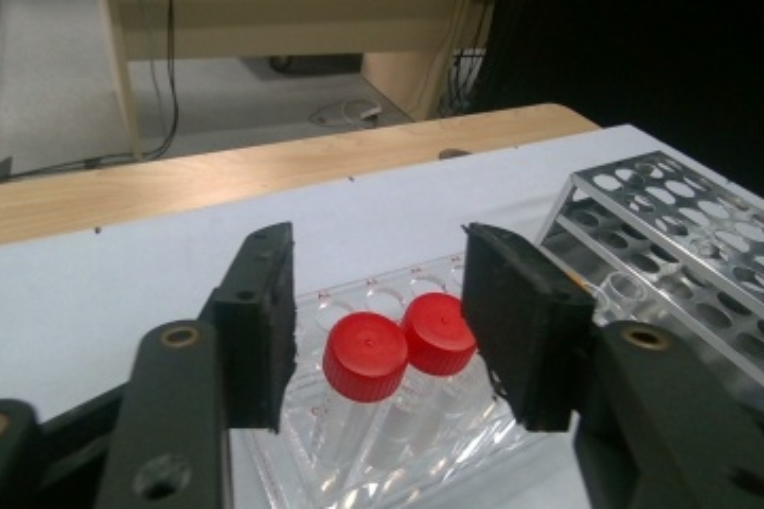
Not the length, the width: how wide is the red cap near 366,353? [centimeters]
I'd estimate 2.0 cm.

